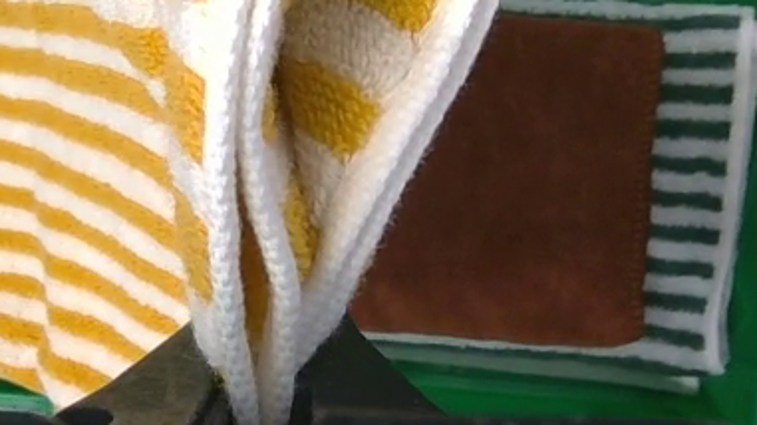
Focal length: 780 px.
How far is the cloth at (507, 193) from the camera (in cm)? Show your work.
Real size ≈ 14.9 cm
Edges: (496, 338), (521, 14)
Size in pixels = sqrt((521 - 496)^2 + (338 - 14)^2) = 325 px
Distance from the camera = focal length * real size / size in pixels = 780 * 14.9 / 325 = 35.8 cm
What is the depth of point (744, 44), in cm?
33.5
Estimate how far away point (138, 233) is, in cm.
16.6
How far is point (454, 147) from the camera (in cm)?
35.4
